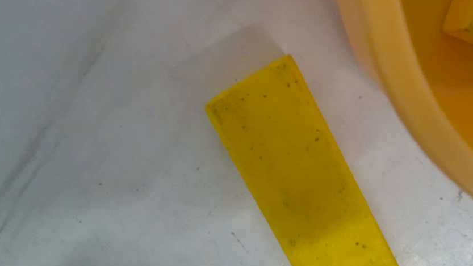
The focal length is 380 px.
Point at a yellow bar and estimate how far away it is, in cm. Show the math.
Position in the image: (265, 114)
Edges: (272, 230), (356, 184)
Apparent size = √((356 − 272)² + (230 − 184)²) = 96 px
True size ≈ 2.9 cm
Depth = focal length × true size / apparent size = 380 × 2.9 / 96 = 11.5 cm
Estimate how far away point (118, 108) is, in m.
0.12
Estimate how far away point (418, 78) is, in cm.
6.3
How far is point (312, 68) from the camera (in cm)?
12.7
